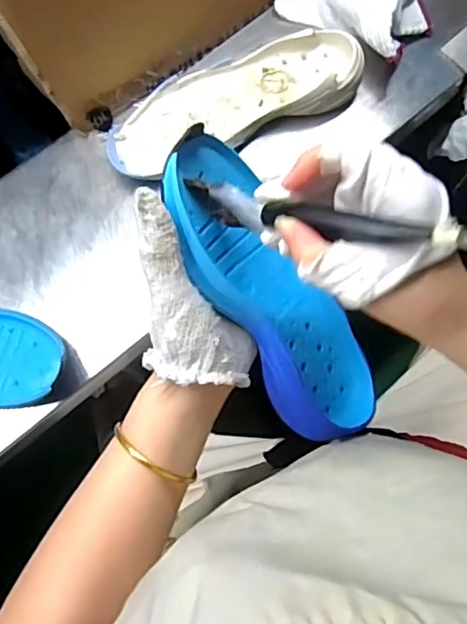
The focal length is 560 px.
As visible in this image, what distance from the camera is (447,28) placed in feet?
2.035

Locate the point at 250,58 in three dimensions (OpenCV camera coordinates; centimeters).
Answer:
(1.9, -27.9, 59.7)

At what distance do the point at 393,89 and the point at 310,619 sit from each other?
56.3 cm

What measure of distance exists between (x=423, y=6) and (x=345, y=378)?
1.572ft

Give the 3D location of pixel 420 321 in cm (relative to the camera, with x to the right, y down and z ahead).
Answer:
(9.7, 0.5, 28.7)

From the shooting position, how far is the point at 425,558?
242 millimetres

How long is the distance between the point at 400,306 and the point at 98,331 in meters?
0.382

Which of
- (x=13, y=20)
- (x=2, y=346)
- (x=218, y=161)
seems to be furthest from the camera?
(x=2, y=346)

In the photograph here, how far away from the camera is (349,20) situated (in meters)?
0.605

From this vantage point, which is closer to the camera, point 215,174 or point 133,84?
point 215,174

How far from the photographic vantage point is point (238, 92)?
592 mm

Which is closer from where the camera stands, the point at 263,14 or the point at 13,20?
the point at 13,20

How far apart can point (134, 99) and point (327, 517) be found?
49.4 centimetres

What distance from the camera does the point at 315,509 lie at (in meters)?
0.302

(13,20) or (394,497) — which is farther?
(13,20)

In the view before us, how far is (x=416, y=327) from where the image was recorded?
28.8cm

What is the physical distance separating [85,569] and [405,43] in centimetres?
61.0

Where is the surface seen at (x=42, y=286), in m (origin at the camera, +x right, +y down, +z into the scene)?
(-0.194, -0.028, 0.578)

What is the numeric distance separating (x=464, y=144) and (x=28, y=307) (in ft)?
1.749

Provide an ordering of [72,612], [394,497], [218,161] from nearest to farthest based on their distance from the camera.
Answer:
[394,497], [72,612], [218,161]

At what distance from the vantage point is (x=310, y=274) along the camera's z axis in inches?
11.21

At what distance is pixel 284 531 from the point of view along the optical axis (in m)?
0.285

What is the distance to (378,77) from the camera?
2.005ft
